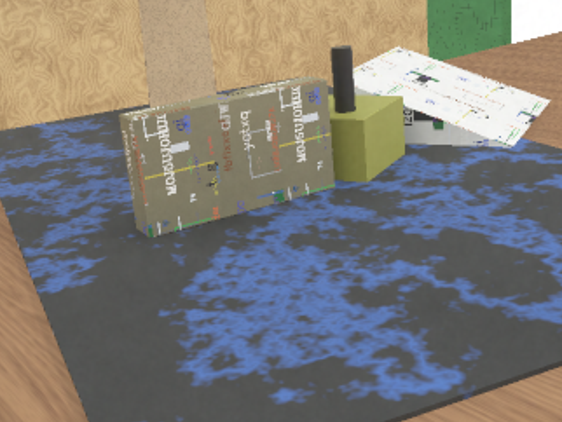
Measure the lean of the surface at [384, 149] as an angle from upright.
about 0°
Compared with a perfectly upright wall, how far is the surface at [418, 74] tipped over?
about 69°
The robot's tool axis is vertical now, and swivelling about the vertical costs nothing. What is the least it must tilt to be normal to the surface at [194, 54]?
about 59°
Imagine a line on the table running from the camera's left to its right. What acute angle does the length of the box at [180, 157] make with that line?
about 30°
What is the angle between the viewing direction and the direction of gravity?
about 71°
